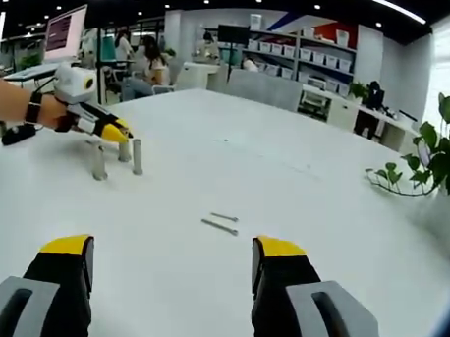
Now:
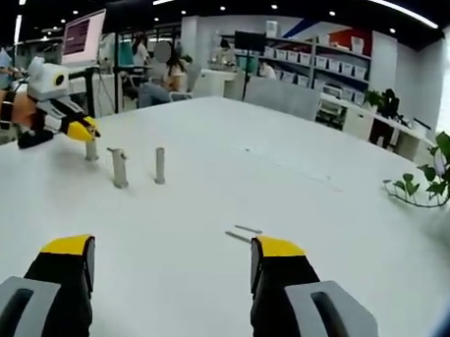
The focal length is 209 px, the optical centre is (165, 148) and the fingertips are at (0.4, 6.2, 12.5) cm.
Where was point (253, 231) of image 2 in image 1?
[230, 219]
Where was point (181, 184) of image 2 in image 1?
[160, 175]
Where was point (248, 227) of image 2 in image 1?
[224, 215]
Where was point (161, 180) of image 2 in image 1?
[139, 171]
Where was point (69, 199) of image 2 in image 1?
[51, 193]
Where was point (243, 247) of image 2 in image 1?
[221, 235]
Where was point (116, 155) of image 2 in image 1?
[94, 148]
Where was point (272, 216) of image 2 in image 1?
[255, 207]
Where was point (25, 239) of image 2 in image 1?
[12, 236]
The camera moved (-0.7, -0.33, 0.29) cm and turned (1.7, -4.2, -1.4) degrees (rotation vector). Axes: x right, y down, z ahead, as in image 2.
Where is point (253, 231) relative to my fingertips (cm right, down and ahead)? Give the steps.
Same point in image 1: (230, 219)
Lens distortion: too large to triangulate
Estimated depth ~ 24.9 cm
Right of the camera ~ 12.0 cm
Down from the camera ~ 11.3 cm
Offset = (right, down, depth) - fingertips = (12.0, 11.3, 24.9) - (0.4, 6.2, 12.5) = (11.6, 5.1, 12.4) cm
Between the fingers? no
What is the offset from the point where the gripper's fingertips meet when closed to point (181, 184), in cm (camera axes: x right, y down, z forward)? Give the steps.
Same point in image 1: (160, 175)
Lens distortion: small
Corrected for the turn = (160, 175) rotated by (-1.7, 4.2, 1.4) degrees = (175, 181)
Shift in x = 175 - 181 = -6 px, too small to triangulate
Estimated depth ~ 35.7 cm
Right of the camera = (x - centre x) * depth / focal length = (181 - 165) * 35.7 / 209 = 2.7 cm
Down from the camera = (y - centre y) * depth / focal length = (184 - 148) * 35.7 / 209 = 6.1 cm
Offset = (right, down, depth) - fingertips = (2.7, 6.1, 35.7) - (0.4, 6.2, 12.5) = (2.3, -0.1, 23.2) cm
Between the fingers? no
